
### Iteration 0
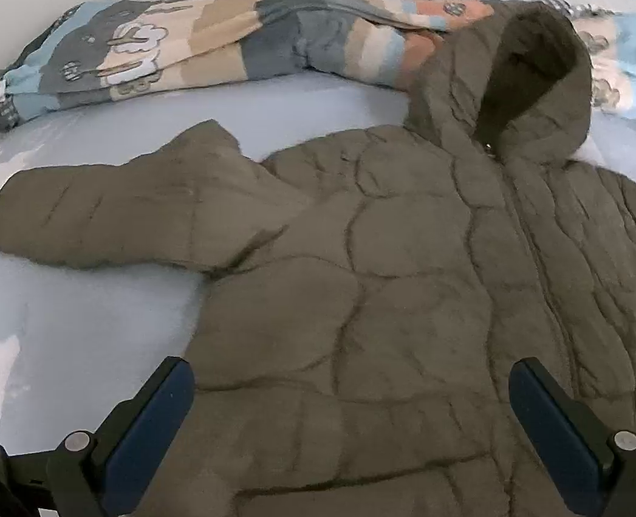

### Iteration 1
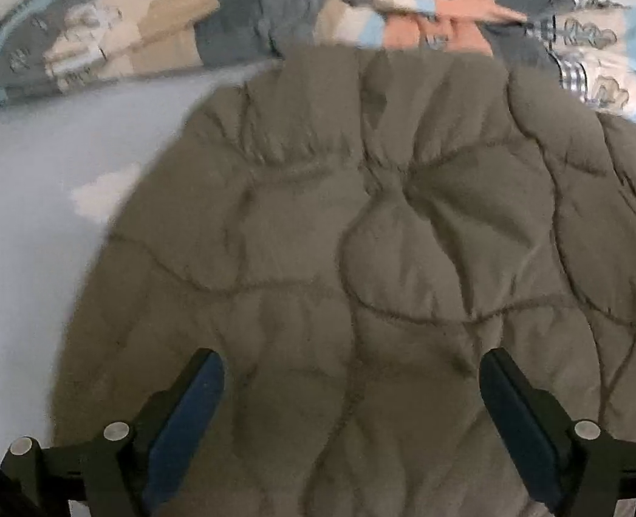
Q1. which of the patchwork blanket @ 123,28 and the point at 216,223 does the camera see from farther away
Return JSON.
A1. {"estimate": "patchwork blanket @ 123,28"}

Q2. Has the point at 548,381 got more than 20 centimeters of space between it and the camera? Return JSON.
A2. {"estimate": false}

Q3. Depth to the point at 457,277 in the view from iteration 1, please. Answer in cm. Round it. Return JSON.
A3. {"estimate_cm": 16}

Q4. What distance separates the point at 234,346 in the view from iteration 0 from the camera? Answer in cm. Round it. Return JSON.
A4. {"estimate_cm": 23}

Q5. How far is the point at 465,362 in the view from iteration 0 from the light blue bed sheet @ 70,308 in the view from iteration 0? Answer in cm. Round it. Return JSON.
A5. {"estimate_cm": 34}

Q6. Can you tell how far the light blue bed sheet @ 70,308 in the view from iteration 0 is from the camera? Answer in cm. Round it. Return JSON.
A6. {"estimate_cm": 30}

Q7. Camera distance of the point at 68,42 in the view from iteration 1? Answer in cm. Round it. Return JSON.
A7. {"estimate_cm": 45}

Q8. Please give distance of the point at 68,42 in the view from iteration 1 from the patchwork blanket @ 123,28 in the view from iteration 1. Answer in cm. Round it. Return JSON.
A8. {"estimate_cm": 12}

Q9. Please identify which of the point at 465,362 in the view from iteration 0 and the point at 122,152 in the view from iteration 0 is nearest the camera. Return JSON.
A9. {"estimate": "point at 465,362 in the view from iteration 0"}

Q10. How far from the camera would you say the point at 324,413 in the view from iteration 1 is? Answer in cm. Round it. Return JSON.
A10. {"estimate_cm": 15}

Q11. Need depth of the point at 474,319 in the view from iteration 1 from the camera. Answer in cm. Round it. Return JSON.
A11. {"estimate_cm": 15}

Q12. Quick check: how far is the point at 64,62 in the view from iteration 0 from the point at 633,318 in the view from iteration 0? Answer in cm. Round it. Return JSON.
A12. {"estimate_cm": 94}

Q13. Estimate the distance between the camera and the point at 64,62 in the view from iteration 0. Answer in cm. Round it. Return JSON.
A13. {"estimate_cm": 54}

